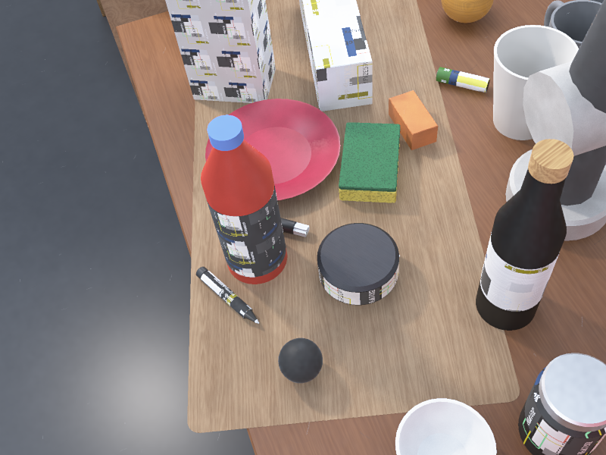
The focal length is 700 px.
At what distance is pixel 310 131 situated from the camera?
2.827ft

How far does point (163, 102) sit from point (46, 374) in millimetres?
751

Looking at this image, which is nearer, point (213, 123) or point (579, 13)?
point (213, 123)

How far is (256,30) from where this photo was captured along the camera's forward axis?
825 mm

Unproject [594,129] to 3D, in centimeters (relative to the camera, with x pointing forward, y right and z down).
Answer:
(62.2, 25.8, -8.7)

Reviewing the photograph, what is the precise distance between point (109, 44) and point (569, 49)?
1.517 m

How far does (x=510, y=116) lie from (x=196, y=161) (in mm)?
376

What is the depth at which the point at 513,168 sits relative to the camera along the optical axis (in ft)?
2.531

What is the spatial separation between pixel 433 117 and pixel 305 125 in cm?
15.9

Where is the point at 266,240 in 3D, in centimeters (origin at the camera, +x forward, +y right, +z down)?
(69.5, -3.6, 1.2)

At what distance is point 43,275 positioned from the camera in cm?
155.5

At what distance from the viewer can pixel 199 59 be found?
2.829 ft

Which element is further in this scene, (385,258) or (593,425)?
(385,258)

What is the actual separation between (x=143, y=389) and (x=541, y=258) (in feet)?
3.234

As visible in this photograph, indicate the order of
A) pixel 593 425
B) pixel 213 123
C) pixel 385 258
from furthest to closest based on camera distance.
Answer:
1. pixel 385 258
2. pixel 213 123
3. pixel 593 425

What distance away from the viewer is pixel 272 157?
849 mm

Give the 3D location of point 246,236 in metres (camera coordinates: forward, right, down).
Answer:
(0.678, -0.055, 0.008)

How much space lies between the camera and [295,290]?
0.744 m

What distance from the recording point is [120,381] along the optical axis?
1394 mm

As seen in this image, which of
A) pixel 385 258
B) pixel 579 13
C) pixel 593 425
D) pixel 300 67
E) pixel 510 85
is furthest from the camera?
pixel 300 67

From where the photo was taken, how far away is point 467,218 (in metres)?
0.778

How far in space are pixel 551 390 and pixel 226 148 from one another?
1.084 ft
